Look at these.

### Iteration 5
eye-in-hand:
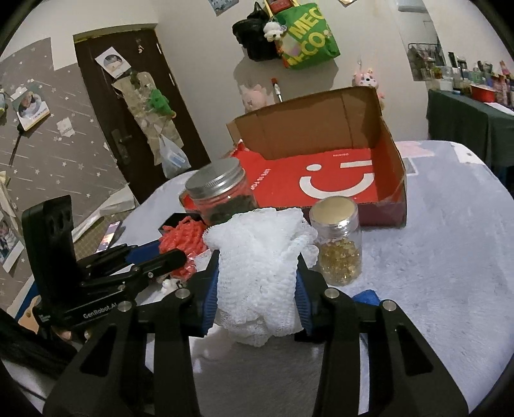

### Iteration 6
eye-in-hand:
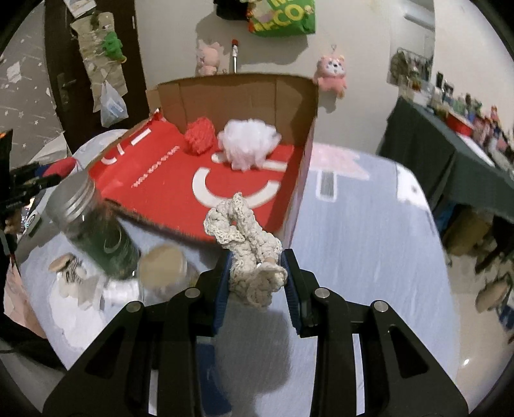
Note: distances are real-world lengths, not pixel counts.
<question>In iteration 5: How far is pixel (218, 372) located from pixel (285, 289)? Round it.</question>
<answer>Just about 5 inches.</answer>
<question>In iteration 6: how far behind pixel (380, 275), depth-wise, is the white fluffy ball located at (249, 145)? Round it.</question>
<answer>Roughly 4 inches.</answer>
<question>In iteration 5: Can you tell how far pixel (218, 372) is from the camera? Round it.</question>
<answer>Roughly 5 inches from the viewpoint.</answer>
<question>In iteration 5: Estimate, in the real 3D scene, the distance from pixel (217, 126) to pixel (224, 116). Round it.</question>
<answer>Looks like 5 inches.</answer>
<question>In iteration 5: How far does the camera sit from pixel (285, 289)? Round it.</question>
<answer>I'd estimate 4 inches.</answer>
